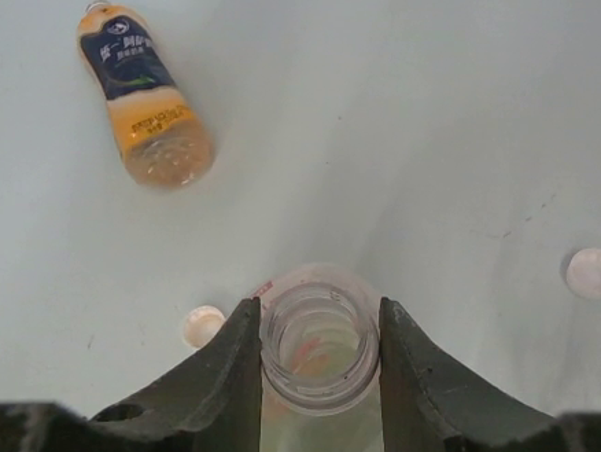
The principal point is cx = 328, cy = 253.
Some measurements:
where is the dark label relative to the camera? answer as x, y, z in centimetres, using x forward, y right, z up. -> (42.9, -16.8, 16.2)
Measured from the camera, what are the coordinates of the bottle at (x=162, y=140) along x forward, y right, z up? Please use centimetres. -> (38.3, -11.9, 8.0)
